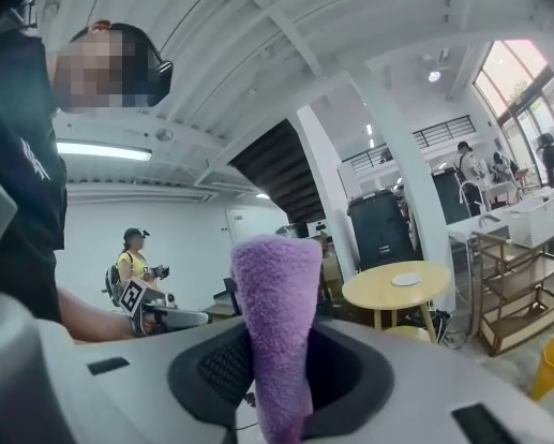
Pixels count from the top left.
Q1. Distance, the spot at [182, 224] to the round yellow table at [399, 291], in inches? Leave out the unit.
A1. 141.0

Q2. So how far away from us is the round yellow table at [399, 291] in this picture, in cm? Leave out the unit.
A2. 57.9

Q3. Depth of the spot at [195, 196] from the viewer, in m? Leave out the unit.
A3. 3.405

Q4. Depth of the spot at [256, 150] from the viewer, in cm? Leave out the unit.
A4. 261.8

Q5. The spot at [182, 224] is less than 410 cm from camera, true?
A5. yes

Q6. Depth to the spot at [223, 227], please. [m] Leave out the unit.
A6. 3.838

